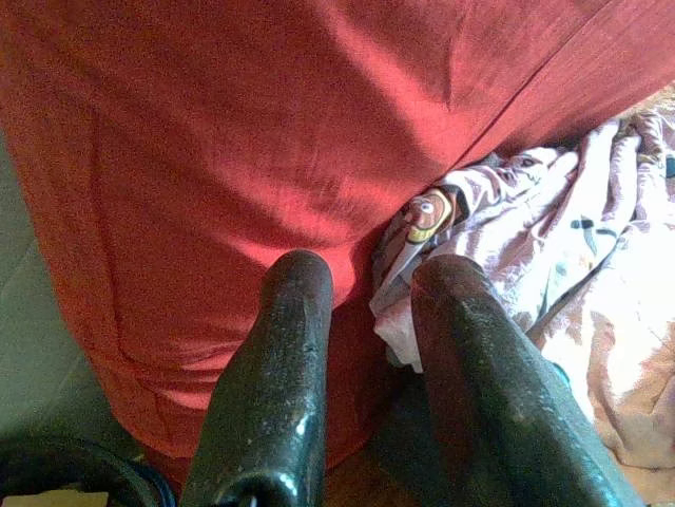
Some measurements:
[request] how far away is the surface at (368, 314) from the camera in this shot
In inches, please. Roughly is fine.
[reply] Measured from the camera, the surface at (368, 314) is 17 in away.
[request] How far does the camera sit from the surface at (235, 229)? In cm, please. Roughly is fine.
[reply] Along the camera's viewing axis, the surface at (235, 229) is 21 cm out.
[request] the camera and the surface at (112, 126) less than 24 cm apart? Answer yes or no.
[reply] Yes.
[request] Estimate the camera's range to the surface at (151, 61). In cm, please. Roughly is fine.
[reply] The estimated depth of the surface at (151, 61) from the camera is 13 cm.
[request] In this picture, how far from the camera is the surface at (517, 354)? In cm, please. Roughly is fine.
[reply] The camera is separated from the surface at (517, 354) by 6 cm.
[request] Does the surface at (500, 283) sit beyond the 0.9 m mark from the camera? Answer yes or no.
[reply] No.
